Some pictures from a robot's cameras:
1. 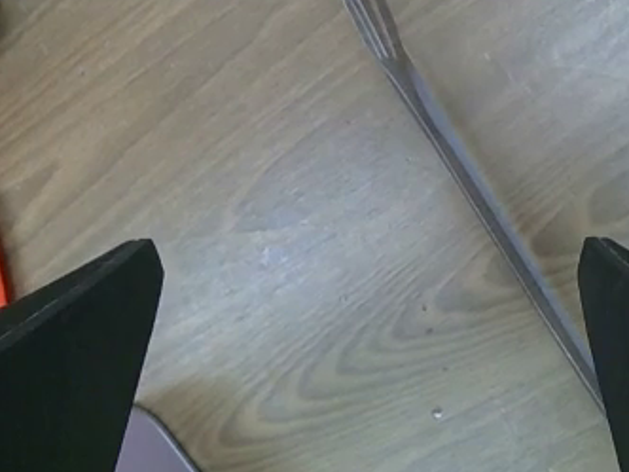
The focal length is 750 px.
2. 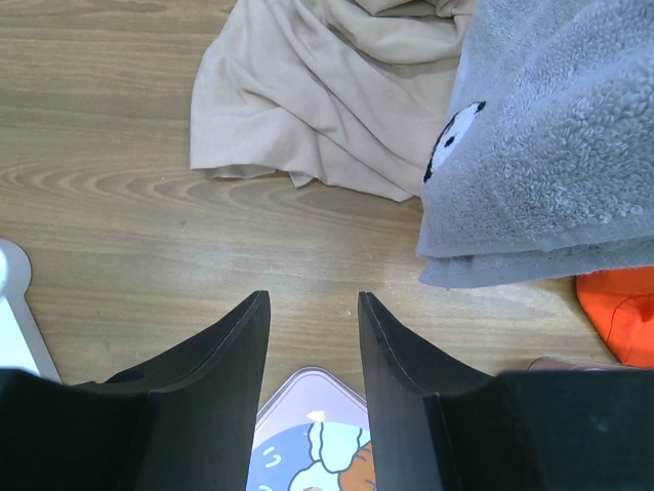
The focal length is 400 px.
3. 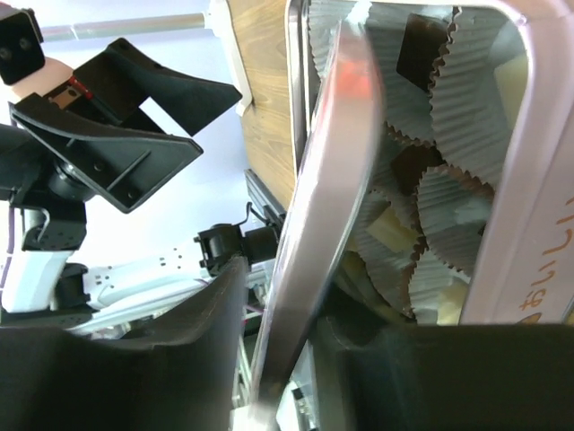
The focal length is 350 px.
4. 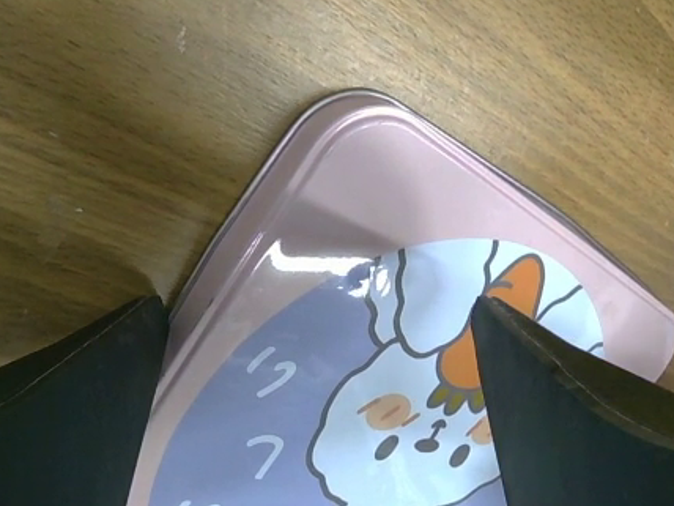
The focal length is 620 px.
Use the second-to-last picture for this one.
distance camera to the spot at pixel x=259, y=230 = 0.645 m
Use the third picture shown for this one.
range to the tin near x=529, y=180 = 0.086 m
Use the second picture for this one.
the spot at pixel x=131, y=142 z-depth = 0.342 m
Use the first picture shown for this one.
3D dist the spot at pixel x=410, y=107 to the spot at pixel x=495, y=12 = 0.046 m
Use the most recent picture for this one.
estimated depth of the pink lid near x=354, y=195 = 0.152 m
